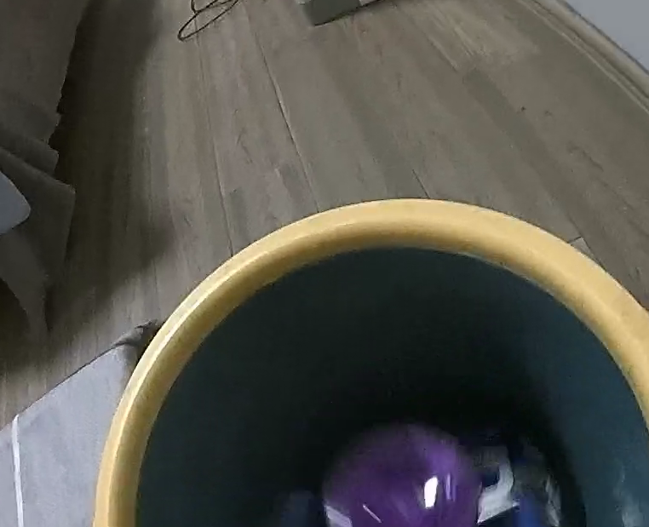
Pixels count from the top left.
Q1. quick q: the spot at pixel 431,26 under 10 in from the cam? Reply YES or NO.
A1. NO

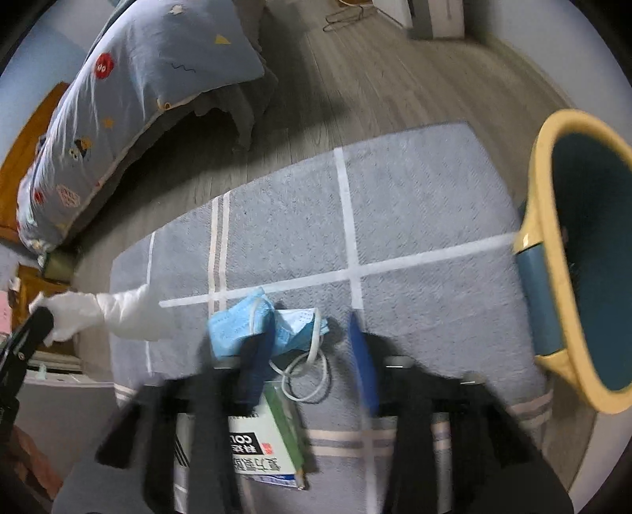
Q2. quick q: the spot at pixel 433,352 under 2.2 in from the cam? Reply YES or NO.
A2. NO

